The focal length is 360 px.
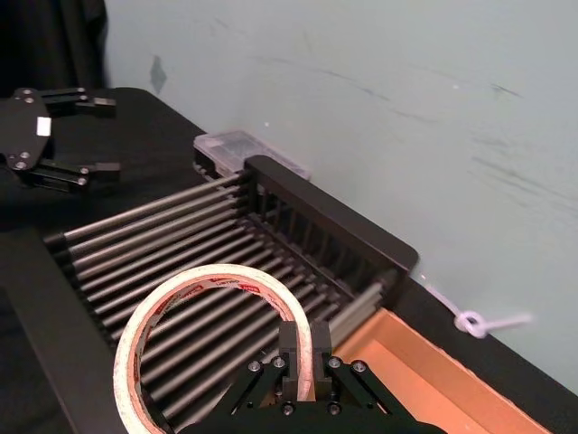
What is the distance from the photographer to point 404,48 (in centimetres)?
32.8

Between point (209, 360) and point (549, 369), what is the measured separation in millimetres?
309

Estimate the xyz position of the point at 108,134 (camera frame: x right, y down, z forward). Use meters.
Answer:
(-0.305, -0.147, 0.590)

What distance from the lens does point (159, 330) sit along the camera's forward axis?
0.297m

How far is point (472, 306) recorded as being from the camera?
14.31 inches

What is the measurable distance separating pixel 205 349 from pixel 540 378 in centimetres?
30.6

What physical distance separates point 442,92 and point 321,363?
0.879 feet

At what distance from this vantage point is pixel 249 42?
1.587 ft

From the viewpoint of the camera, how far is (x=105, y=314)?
12.02 inches

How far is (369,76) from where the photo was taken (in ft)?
1.194

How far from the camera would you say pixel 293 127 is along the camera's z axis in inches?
18.71

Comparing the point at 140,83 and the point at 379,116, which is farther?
the point at 140,83

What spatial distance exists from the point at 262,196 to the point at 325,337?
277 millimetres

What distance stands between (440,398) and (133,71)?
858 millimetres

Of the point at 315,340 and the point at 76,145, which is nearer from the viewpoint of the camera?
the point at 315,340

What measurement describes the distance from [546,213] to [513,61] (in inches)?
4.86

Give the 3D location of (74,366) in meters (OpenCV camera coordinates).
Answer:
(-0.117, 0.078, 0.191)

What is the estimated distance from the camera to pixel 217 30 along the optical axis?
52.9 cm

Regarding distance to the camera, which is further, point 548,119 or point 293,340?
point 548,119

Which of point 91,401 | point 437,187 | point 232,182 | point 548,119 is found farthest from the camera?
point 232,182

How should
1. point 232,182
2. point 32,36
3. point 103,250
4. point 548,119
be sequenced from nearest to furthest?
point 548,119, point 103,250, point 232,182, point 32,36

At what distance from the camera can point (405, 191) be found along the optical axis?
37.7 cm

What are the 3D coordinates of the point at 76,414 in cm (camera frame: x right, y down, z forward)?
(-10.5, 9.4, 17.2)
